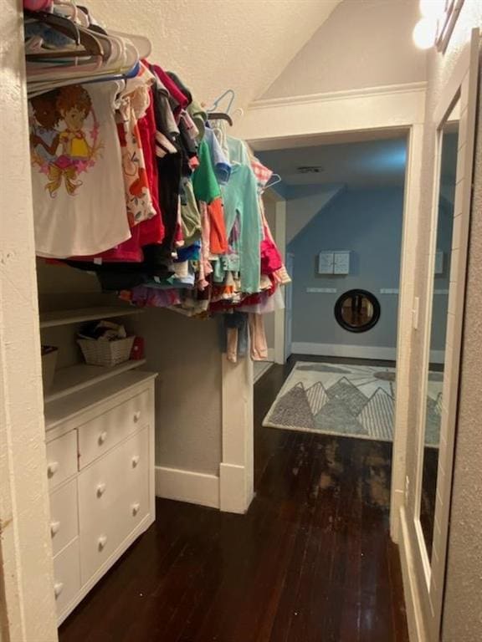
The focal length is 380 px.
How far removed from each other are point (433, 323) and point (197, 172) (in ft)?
3.40

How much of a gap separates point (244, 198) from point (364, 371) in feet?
13.6

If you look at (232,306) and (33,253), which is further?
(232,306)

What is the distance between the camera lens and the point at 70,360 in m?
1.98

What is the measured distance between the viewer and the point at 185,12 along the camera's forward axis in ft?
4.33

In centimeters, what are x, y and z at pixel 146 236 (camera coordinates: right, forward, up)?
(-24, 98, 21)

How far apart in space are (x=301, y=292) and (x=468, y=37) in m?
5.21

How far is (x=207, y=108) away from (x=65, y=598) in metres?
2.21

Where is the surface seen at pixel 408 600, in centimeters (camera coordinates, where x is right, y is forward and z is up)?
(68, 154, -113)

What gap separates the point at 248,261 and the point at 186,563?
57.4 inches

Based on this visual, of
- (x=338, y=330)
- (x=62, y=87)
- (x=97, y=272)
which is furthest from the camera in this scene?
(x=338, y=330)

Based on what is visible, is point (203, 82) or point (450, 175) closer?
point (450, 175)

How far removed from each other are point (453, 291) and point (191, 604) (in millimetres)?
1596

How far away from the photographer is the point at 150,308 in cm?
222

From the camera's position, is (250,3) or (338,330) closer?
(250,3)

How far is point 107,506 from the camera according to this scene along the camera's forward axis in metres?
1.70

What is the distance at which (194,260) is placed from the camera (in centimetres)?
121

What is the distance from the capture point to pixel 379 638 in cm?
146

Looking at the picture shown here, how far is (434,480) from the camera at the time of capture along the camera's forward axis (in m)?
1.30

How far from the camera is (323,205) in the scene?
209 inches

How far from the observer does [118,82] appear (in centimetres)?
83

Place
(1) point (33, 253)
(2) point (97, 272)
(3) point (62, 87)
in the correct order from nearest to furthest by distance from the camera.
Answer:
(1) point (33, 253) < (3) point (62, 87) < (2) point (97, 272)

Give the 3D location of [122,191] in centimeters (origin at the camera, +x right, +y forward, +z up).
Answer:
(-28, 89, 30)
